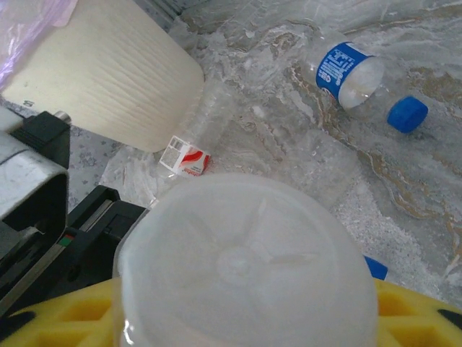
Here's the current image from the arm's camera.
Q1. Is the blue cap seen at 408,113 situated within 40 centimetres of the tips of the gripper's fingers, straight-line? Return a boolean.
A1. True

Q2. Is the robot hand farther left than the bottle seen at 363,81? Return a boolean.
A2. True

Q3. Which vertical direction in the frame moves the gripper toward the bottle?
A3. Up

